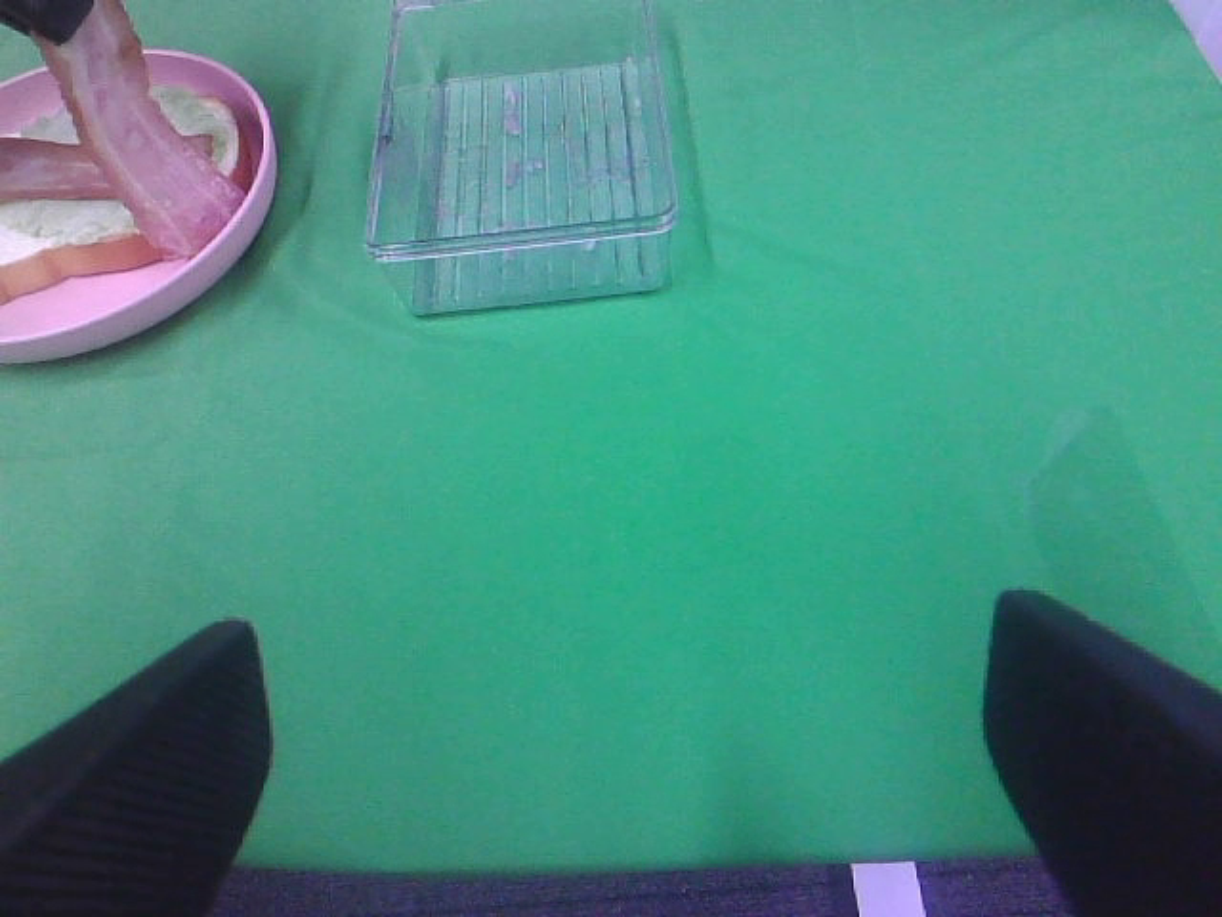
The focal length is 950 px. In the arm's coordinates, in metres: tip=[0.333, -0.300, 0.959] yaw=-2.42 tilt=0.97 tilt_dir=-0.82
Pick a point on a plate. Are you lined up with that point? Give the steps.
Plate: pixel (83, 314)
Spot straight below the gripper: below the picture
Gap right in the picture ≈ -0.247 m
Gap up in the picture ≈ 0.255 m
Picture right, in the arm's axes = (cos(yaw), sin(yaw)) = (cos(-2.42), sin(-2.42)) = (-0.751, -0.661)
Picture up, in the arm's axes = (-sin(yaw), cos(yaw)) = (0.661, -0.751)
Move = gap right · picture right + gap up · picture up = -0.247 · (-0.751, -0.661) + 0.255 · (0.661, -0.751) = (0.354, -0.028) m
New position = tip + move = (0.333, -0.300) + (0.354, -0.028) = (0.687, -0.328) m
Distance to move = √(0.354² + (-0.028)²) = 0.355 m
Lined up (within 0.02 m)? 0.355 ≥ 0.02, so no
